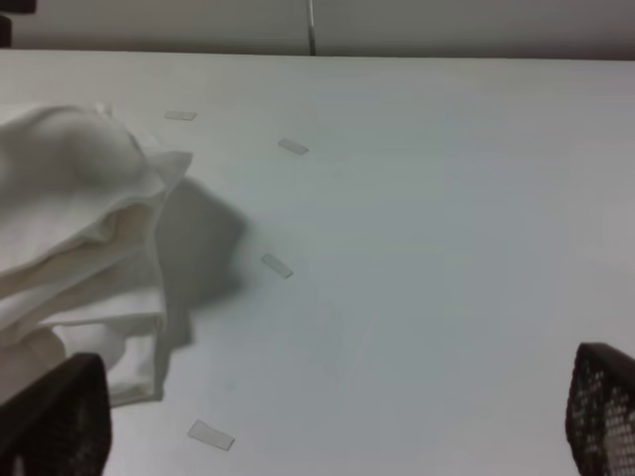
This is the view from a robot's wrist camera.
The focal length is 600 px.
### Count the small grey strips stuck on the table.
There are four small grey strips on the table.

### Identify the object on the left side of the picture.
It is a crumpled piece of white cloth.

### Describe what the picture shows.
A crumpled white cloth lies at the left of a plain pale tabletop marked with small grey strips, with dark gripper fingers showing at the lower corners.

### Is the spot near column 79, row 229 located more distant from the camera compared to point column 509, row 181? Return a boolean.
false

